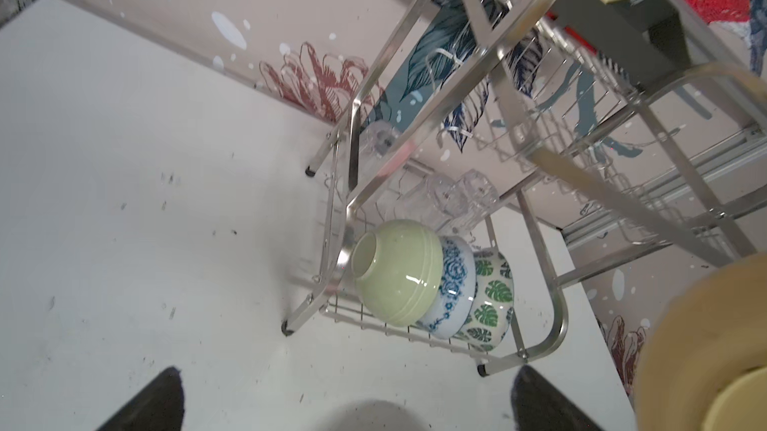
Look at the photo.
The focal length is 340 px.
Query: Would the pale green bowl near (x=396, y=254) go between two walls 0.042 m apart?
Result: No.
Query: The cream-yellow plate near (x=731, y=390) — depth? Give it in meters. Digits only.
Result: 0.146
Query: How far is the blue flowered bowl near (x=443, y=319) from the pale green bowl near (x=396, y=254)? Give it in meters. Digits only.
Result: 0.089
